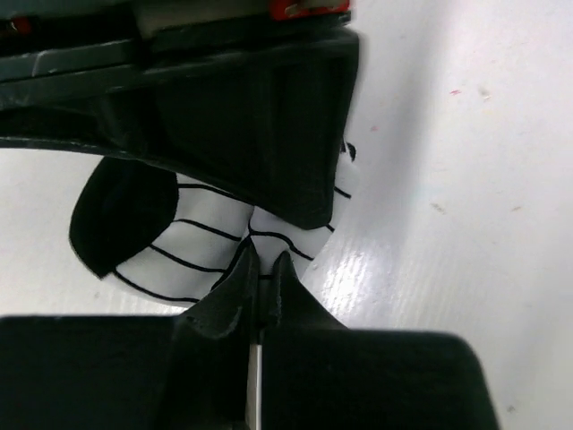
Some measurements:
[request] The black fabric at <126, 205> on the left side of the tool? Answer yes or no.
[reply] Yes
